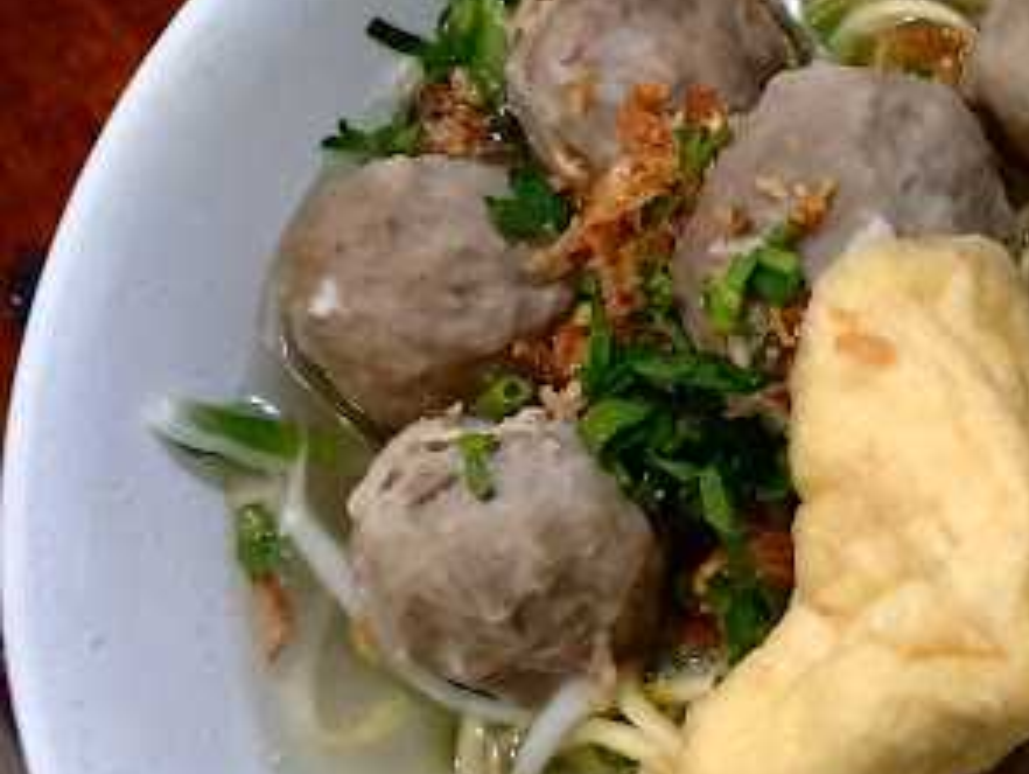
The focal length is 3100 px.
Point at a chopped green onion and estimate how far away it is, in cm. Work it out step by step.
Location: (232, 432)
Endpoints: (152, 418), (302, 450)
Size in the image = sqrt((302 - 152)^2 + (450 - 418)^2) = 153 px
Real size: about 1.7 cm
Depth = focal length * real size / size in the image = 3100 * 1.7 / 153 = 34.4 cm
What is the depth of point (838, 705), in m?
0.320
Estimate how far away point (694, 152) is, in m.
0.340
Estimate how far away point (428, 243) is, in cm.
34.2
